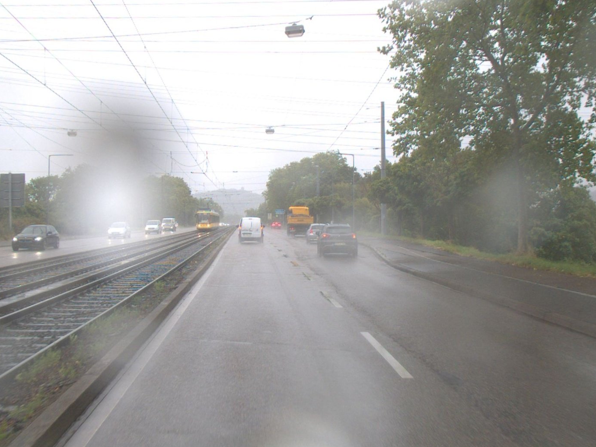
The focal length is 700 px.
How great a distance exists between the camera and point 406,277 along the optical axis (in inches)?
872

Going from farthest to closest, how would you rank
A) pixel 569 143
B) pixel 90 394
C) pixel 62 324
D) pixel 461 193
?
pixel 461 193, pixel 569 143, pixel 62 324, pixel 90 394

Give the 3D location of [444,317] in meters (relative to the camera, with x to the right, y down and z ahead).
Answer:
(2.56, 1.55, 12.29)

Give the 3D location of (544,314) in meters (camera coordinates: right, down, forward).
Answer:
(4.14, 1.46, 11.92)

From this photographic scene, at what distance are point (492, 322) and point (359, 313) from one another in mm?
2410

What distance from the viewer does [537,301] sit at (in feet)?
44.2

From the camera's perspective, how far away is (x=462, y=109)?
22.7 metres

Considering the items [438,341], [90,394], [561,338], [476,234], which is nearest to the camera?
[90,394]

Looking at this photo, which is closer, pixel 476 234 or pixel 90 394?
pixel 90 394

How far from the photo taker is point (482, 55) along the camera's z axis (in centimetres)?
2266

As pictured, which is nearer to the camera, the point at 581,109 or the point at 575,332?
the point at 575,332

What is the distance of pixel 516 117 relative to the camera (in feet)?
86.1

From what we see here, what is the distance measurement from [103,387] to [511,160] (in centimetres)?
2303

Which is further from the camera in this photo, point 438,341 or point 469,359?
point 438,341

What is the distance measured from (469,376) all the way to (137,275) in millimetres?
17876

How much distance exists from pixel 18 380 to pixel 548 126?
61.9 feet

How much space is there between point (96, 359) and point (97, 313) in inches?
207

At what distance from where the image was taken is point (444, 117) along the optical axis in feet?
76.0

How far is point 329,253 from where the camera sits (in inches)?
1194

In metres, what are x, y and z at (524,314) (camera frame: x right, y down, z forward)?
(4.07, 1.56, 12.75)

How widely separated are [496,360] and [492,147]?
18837mm

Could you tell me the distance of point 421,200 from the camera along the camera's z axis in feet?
150

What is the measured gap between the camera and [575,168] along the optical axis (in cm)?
2473
